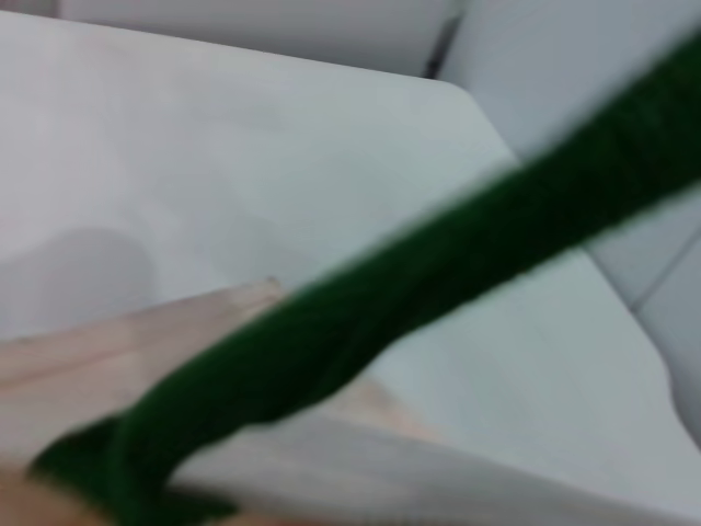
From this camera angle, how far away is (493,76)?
624 mm

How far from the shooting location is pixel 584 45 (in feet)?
1.705

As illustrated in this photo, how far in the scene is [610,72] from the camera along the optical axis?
1.619 feet

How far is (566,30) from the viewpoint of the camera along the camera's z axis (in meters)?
0.538

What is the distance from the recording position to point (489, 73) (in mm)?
630

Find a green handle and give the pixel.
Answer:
(438, 285)

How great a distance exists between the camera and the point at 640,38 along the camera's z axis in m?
0.470
